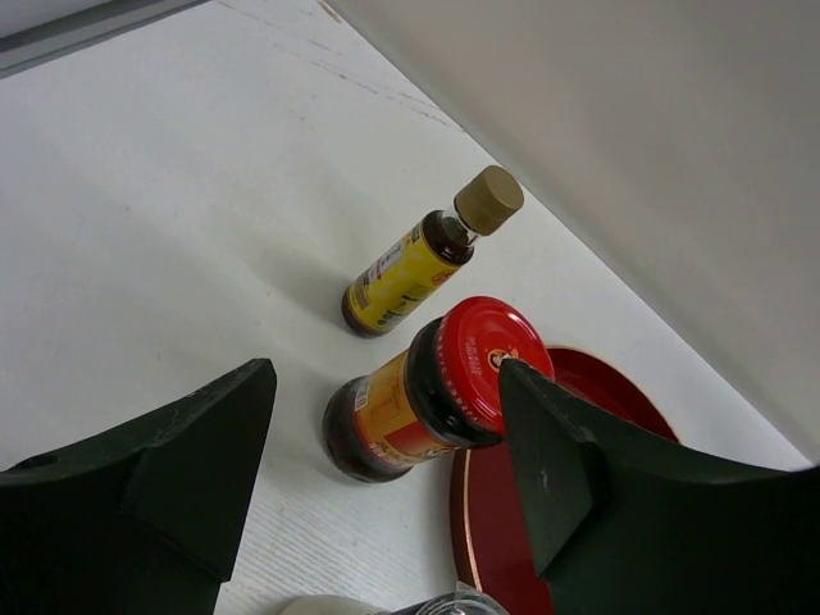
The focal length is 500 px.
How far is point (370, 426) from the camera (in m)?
0.264
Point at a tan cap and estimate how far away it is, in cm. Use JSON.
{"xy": [491, 197], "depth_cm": 25.2}
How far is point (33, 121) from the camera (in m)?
0.295
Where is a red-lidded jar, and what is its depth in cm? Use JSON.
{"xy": [428, 404], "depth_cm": 22.2}
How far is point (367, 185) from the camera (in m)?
0.431
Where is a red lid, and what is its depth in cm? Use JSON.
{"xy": [482, 332], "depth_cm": 22.5}
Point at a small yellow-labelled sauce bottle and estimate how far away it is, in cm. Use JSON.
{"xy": [440, 244], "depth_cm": 28.2}
